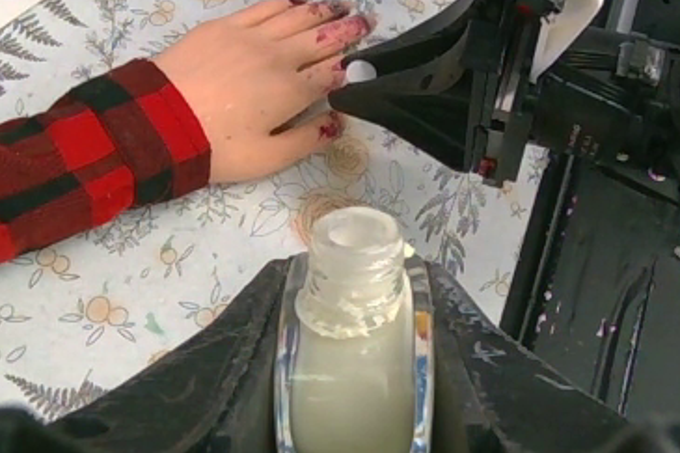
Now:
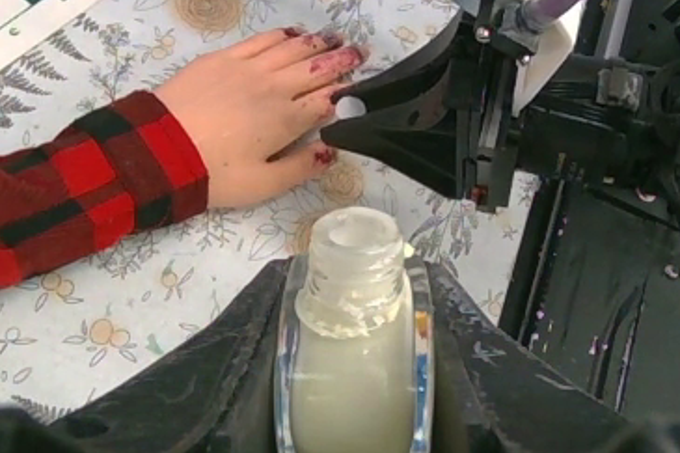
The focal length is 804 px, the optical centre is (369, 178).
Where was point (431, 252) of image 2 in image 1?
[438, 231]
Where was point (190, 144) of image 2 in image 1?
[192, 116]
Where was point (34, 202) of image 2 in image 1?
[29, 175]
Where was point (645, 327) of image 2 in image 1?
[654, 309]
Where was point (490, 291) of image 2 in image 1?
[498, 271]
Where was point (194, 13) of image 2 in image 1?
out of view
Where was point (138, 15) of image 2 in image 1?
out of view
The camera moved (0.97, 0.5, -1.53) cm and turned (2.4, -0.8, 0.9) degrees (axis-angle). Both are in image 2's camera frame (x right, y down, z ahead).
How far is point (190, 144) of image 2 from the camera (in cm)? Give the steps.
Same point in image 1: (192, 116)
Lens distortion: small
Corrected for the turn = (192, 116) rotated by (-2.4, 0.8, -0.9) degrees = (203, 153)
Parallax in x = 203 - 190 = 13 px
Pixels from centre = 203 - 369 = -166 px
Depth = (focal length * move right - pixels from centre * move ahead) / parallax = (804 * 0.97 - (-166) * (-1.53)) / 13 = (779.88 - 253.98) / 13 = 525.9 / 13 = 40.5 cm
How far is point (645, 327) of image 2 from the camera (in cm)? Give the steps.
Same point in image 1: (654, 309)
Lens distortion: small
Corrected for the turn = (654, 309) rotated by (-2.4, 0.8, -0.9) degrees = (671, 340)
Parallax in x = 671 - 645 = 26 px
Pixels from centre = 671 - 369 = 302 px
Depth = (focal length * move right - pixels from centre * move ahead) / parallax = (804 * 0.97 - 302 * (-1.53)) / 26 = (779.88 - (-462.06)) / 26 = 1241.94 / 26 = 47.8 cm
